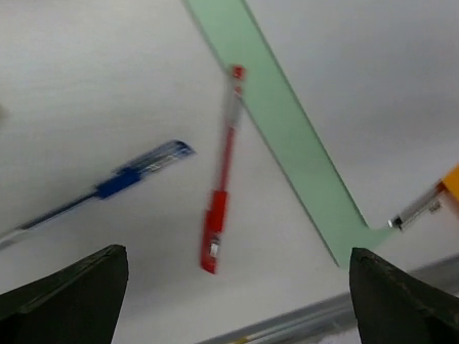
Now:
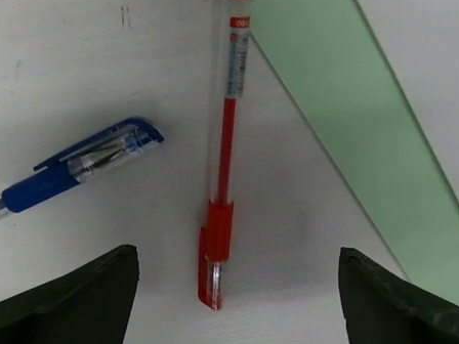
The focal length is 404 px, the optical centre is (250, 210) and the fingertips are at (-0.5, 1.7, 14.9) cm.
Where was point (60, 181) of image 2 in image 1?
[131, 178]
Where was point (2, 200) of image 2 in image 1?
[97, 192]
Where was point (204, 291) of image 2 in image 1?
[206, 261]
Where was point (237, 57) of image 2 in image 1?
[236, 107]
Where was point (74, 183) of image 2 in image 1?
[138, 179]
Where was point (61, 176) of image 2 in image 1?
[132, 174]
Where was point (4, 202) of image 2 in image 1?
[98, 193]
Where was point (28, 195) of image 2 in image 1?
[111, 188]
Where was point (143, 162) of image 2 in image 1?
[178, 166]
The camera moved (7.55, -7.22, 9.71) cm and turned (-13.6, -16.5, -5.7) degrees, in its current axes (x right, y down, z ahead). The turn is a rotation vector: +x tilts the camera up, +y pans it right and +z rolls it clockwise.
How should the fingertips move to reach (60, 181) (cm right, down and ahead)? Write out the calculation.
In image 1: (131, 178)
Lens distortion: small
Without the rotation = (131, 178) rotated by (13.6, 16.5, 5.7) degrees = (257, 74)
Shift in x = 257 − 60 = 197 px
Pixels from centre = 257 − 250 = 7 px
Depth = (focal length × move right − pixels from centre × move ahead) ÷ shift = (404 × 7.55 − 7 × 9.71) ÷ 197 = (3050.2 − 67.97) ÷ 197 = 2982.23 ÷ 197 = 15.1 cm
Right of the camera = (x − centre x) × depth ÷ focal length = (60 − 250) × 15.1 ÷ 404 = -7.1 cm
Down from the camera = (y − centre y) × depth ÷ focal length = (181 − 210) × 15.1 ÷ 404 = -1.1 cm
Offset = (right, down, depth) − fingertips = (-7.1, -1.1, 15.1) − (-0.5, 1.7, 14.9) = (-6.6, -2.8, 0.2) cm
Is that point where the fingertips would close? no
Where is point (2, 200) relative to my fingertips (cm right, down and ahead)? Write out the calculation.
In image 1: (97, 192)
Lens distortion: small
Without the rotation = (97, 192) rotated by (13.6, 16.5, 5.7) degrees = (224, 87)
Shift in x = 224 − 2 = 222 px
Pixels from centre = 224 − 250 = -26 px
Depth = (focal length × move right − pixels from centre × move ahead) ÷ shift = (404 × 7.55 − (-26) × 9.71) ÷ 222 = (3050.2 − (-252.46)) ÷ 222 = 3302.66 ÷ 222 = 14.9 cm
Right of the camera ≈ -9.3 cm
Down from the camera ≈ -0.4 cm
Offset = (right, down, depth) − fingertips = (-9.3, -0.4, 14.9) − (-0.5, 1.7, 14.9) = (-8.8, -2.1, 0.0) cm
Is that point where the fingertips would close? no
